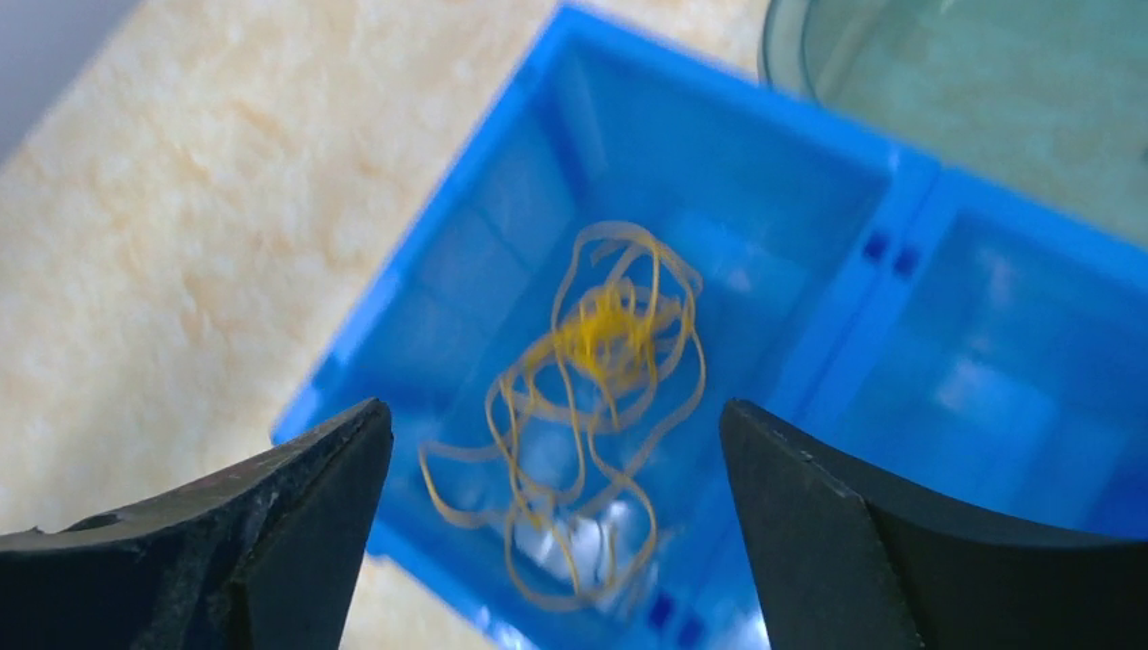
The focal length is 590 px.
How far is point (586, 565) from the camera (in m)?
0.286
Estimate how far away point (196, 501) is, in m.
0.081
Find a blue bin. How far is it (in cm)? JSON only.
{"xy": [627, 136], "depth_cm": 27.6}
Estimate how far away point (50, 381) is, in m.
0.369
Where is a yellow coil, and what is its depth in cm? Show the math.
Pixel: (619, 337)
Opposite edges: (504, 546), (700, 280)
Size in the image = sqrt((700 - 504)^2 + (546 - 280)^2) = 330 px
Actual size ≈ 16.9 cm
Distance from the camera = focal length * actual size / size in the image = 590 * 16.9 / 330 = 30.2 cm
